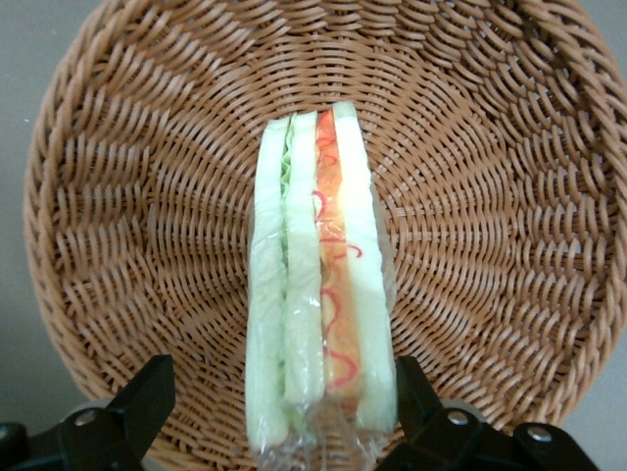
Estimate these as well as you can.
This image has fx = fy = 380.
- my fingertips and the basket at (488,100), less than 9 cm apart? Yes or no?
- No.
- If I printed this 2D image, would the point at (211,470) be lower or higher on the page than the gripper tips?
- Lower.
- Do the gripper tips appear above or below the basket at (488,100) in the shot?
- Below.
